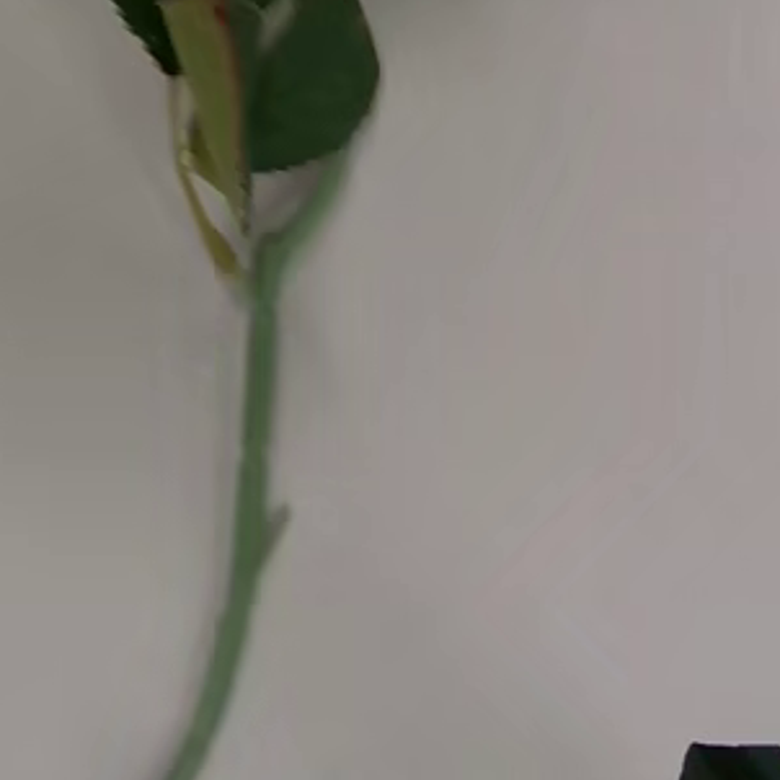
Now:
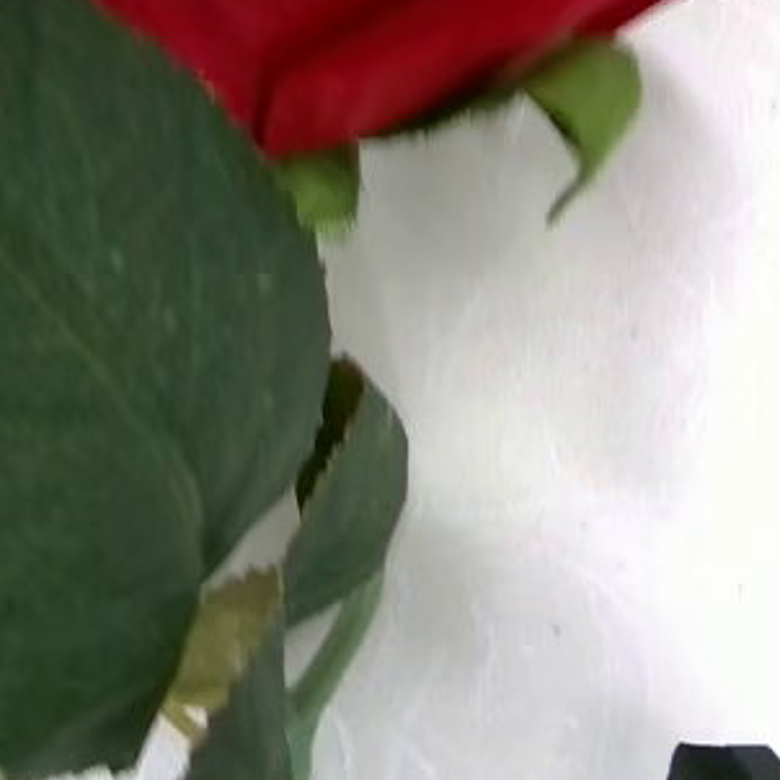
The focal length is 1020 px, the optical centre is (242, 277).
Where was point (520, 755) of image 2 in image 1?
[430, 327]
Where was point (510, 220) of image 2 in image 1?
out of view
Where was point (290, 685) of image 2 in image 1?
[279, 247]
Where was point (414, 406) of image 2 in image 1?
[392, 53]
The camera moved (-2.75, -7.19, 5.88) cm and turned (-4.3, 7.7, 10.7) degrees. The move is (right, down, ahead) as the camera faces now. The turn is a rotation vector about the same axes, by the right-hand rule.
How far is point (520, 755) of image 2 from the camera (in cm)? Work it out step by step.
In image 1: (430, 327)
Lens distortion: small
With the camera's turn undone = (430, 327) rotated by (4.3, -7.7, -10.7) degrees = (290, 228)
Shift in y = 228 - 755 = -527 px
Pixels from centre = 228 - 277 = -49 px
Depth = (focal length * move down - pixels from centre * move ahead) / shift = (1020 * (-7.19) - (-49) * 5.88) / (-527) = (-7333.8 - (-288.12)) / (-527) = -7045.68 / (-527) = 13.4 cm
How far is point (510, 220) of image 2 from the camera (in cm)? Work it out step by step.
In image 1: out of view, so can't triangulate
Depth ≈ 11.6 cm
